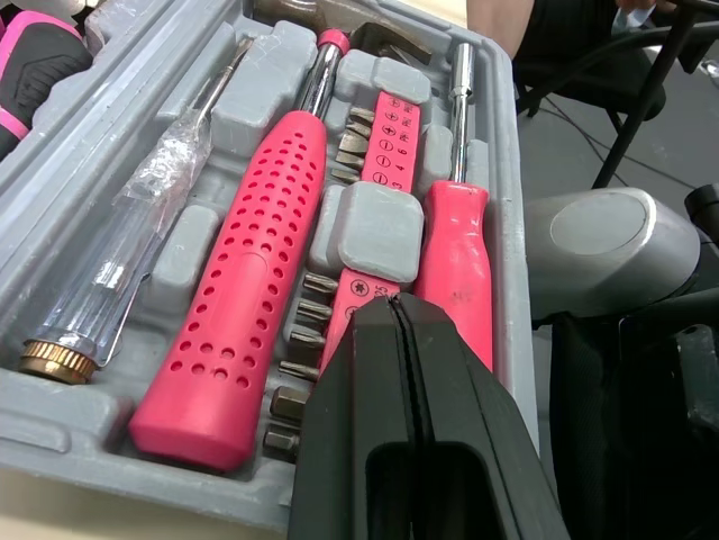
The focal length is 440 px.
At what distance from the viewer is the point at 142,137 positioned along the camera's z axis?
115 mm

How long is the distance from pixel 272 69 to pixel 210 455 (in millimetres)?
117

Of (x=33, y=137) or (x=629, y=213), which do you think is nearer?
(x=33, y=137)

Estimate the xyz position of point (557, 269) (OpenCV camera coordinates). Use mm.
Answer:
(130, -1, 288)

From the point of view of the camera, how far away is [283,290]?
0.11 metres

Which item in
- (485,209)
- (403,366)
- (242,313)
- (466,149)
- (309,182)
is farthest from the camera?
(466,149)

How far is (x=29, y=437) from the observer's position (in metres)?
0.07

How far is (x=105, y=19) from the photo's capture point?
0.423ft

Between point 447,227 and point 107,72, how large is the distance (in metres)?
0.10

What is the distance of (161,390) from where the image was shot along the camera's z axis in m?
0.08

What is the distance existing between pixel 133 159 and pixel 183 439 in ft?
0.23

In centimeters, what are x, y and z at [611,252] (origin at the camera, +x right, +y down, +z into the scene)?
(15.5, -1.1, 26.9)

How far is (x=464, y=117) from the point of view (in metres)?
0.17

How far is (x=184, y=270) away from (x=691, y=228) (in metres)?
0.31

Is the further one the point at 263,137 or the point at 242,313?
the point at 263,137

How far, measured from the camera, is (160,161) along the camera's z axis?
0.11m

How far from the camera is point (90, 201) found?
0.10 meters

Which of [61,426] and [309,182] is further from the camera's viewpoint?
[309,182]

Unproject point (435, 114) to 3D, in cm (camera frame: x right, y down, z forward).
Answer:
(3.0, -6.1, 17.1)

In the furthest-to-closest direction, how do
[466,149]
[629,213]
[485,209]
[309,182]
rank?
[629,213] → [466,149] → [485,209] → [309,182]

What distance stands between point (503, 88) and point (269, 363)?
0.15 metres

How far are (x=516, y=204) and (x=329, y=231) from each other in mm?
68

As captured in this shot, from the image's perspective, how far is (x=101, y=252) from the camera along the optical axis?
9.8cm
